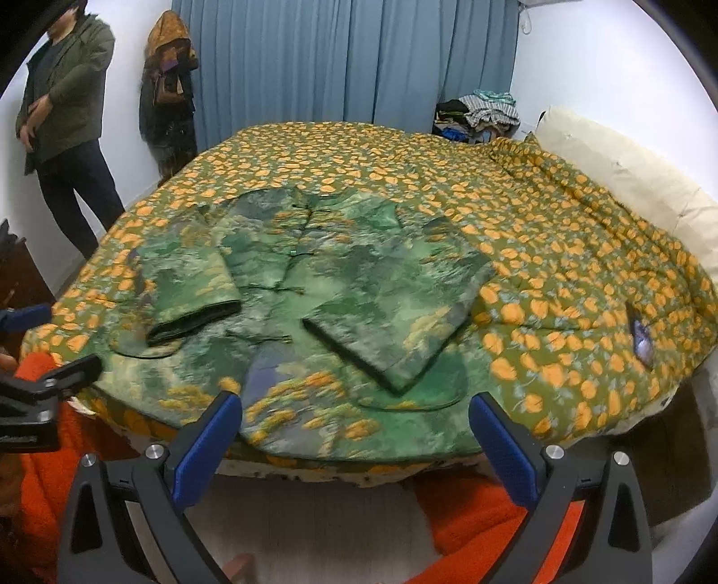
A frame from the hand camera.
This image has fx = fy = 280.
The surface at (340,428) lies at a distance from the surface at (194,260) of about 33.6 cm.
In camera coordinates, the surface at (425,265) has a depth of 39.5 cm.
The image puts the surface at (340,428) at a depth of 24.9 cm.
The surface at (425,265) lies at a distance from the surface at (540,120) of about 185.9 cm.
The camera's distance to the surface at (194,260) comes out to 38.3 cm.
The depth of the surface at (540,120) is 120.0 cm.
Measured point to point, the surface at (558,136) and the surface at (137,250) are 196.0 cm apart.
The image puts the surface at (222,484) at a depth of 57.9 cm.
